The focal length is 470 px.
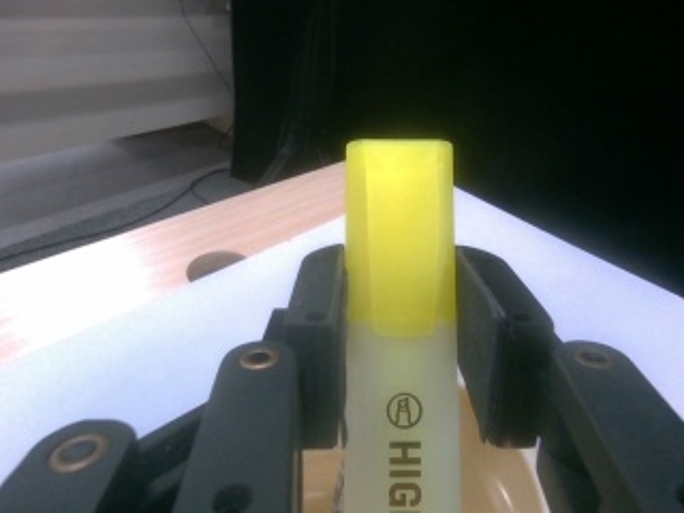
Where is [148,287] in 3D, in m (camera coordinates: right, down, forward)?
(-0.134, 0.022, 0.325)

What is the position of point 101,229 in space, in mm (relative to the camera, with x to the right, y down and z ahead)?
(-730, -81, 1427)

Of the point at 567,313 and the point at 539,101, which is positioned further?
the point at 539,101

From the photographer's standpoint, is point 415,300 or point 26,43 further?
point 26,43

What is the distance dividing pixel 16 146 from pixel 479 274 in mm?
1454

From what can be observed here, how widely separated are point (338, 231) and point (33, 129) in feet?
3.99

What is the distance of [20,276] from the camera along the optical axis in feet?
1.03

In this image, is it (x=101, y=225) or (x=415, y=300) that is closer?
(x=415, y=300)

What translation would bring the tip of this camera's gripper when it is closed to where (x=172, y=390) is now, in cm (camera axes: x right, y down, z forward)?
(-9.8, 6.0, 12.2)

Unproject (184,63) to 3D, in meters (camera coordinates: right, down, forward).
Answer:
(-0.496, -0.612, 1.476)

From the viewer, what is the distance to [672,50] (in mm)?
555

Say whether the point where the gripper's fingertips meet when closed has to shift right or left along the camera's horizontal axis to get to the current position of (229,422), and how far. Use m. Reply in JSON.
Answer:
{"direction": "left", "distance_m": 0.027}

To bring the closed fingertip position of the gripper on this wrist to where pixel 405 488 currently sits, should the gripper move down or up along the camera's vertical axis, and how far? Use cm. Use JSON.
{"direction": "down", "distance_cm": 3.9}

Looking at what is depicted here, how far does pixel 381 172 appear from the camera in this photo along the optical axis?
0.323 feet

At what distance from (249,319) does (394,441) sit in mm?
201

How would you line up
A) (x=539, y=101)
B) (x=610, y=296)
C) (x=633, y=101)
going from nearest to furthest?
(x=610, y=296)
(x=633, y=101)
(x=539, y=101)

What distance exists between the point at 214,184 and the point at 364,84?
834 millimetres

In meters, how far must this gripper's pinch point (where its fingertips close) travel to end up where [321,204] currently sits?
0.34

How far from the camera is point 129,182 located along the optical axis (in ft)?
5.43

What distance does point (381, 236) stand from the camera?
0.319ft

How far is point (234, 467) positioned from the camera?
2.02 inches

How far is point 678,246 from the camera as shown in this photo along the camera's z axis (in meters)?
0.61

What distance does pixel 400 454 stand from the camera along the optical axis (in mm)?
93

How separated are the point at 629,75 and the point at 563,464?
0.69 meters

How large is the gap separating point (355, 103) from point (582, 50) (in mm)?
600

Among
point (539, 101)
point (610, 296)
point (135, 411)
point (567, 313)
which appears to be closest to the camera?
point (135, 411)

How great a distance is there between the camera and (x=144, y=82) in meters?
1.40
